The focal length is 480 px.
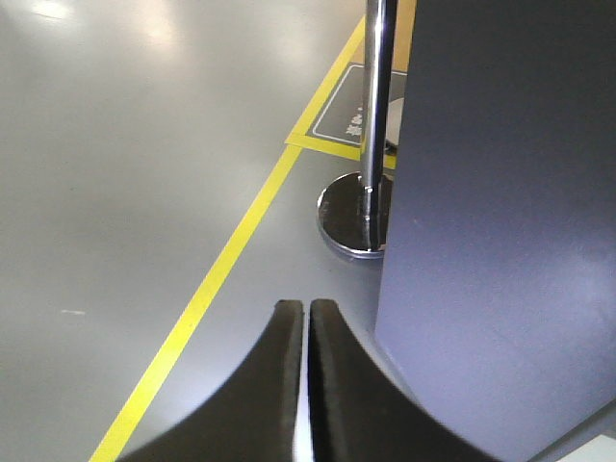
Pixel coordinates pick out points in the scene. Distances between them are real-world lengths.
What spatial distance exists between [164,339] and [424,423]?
1.142 m

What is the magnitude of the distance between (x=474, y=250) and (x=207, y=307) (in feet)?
2.724

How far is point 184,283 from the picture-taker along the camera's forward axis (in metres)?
1.207

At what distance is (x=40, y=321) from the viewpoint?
1.162 metres

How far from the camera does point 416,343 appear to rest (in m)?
0.902

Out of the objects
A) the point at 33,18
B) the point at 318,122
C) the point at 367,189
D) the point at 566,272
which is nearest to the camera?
the point at 566,272

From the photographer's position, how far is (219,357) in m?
1.055

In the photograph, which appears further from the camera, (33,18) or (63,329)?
(33,18)

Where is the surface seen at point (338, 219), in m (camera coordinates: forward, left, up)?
(1.388, -0.079, -0.013)

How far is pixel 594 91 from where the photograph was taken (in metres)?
0.384

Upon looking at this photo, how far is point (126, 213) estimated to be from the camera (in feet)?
4.497

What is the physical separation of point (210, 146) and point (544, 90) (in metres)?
1.240

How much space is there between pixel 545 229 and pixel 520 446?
0.457m

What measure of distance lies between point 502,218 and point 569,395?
244 millimetres

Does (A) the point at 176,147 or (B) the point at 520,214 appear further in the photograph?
(A) the point at 176,147

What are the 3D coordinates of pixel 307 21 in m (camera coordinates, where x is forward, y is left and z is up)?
(1.970, 0.015, 0.799)

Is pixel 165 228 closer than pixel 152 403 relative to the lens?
No

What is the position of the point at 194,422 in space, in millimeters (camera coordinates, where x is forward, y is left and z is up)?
(67, 16, -29)

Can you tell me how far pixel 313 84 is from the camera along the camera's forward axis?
5.661ft

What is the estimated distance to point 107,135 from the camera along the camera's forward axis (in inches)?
63.51

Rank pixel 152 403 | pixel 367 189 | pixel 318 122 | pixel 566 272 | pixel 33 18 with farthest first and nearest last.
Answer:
pixel 33 18 > pixel 318 122 > pixel 367 189 > pixel 152 403 > pixel 566 272

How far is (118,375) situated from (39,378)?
171 millimetres

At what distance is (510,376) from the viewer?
673 millimetres
